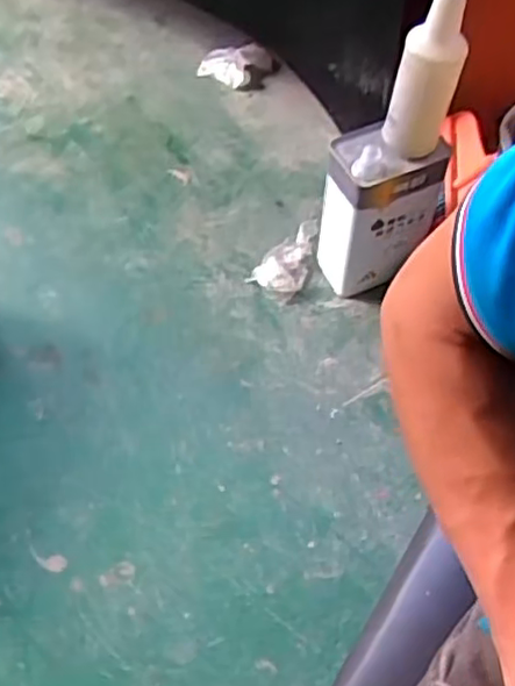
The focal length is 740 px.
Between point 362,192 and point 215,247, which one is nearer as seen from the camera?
point 362,192

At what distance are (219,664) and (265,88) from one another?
3.720 ft

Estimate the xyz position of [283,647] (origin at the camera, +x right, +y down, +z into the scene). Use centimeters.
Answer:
(3.5, 42.2, 98.0)

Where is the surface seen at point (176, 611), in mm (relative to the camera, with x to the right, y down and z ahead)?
(-116, 378, 1008)

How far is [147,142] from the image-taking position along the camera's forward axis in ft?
4.91

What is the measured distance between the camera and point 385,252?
126.3cm

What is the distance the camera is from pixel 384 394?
1.20m

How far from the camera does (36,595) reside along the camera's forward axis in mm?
1030

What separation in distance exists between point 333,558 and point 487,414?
0.74 metres

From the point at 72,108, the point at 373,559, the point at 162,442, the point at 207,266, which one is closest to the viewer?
the point at 373,559

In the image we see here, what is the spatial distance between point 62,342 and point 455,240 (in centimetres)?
100.1

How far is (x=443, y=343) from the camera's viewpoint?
37.3cm

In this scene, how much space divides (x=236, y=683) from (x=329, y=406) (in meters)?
0.46

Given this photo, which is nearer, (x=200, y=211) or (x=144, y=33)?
(x=200, y=211)

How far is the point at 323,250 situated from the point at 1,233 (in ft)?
1.88

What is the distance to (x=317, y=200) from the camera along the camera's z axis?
1.46m

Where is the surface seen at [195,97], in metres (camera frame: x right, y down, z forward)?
(-0.123, -0.493, 1.589)

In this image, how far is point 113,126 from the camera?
1521mm

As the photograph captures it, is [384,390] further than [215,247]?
No

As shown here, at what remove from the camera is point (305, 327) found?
1278mm

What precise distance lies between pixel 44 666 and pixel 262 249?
0.79m

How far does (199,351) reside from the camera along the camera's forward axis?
1.26 meters

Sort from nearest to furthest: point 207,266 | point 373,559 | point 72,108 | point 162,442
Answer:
point 373,559
point 162,442
point 207,266
point 72,108
